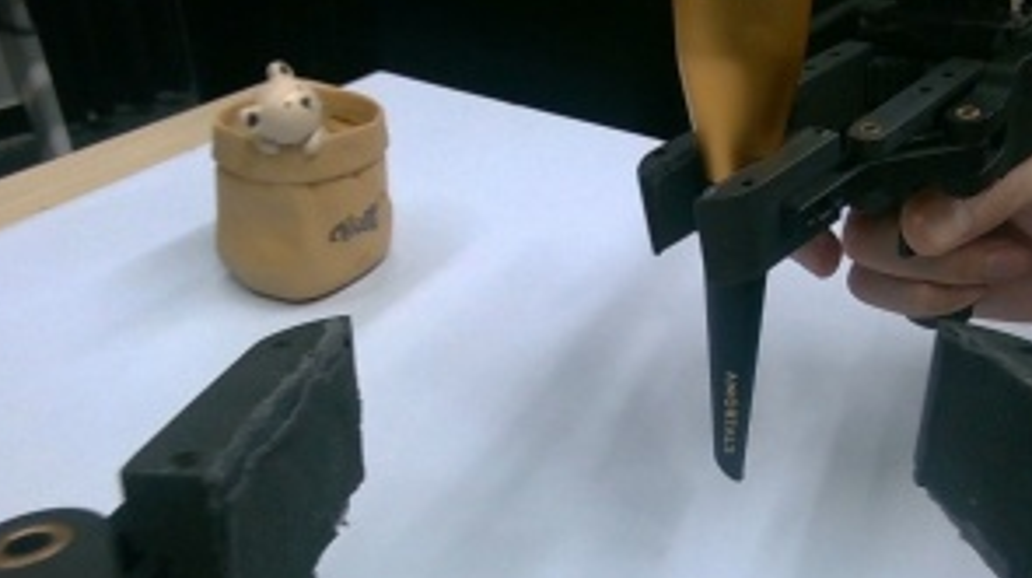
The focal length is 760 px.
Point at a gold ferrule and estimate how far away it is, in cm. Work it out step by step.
Location: (739, 15)
Opposite edges: (685, 81), (796, 74)
Size in the image = sqrt((796 - 685)^2 + (81 - 74)^2) = 111 px
Actual size ≈ 2.6 cm
Distance from the camera = focal length * actual size / size in the image = 760 * 2.6 / 111 = 17.8 cm
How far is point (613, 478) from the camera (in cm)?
28.6
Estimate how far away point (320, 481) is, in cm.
8.4
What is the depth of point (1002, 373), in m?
0.083
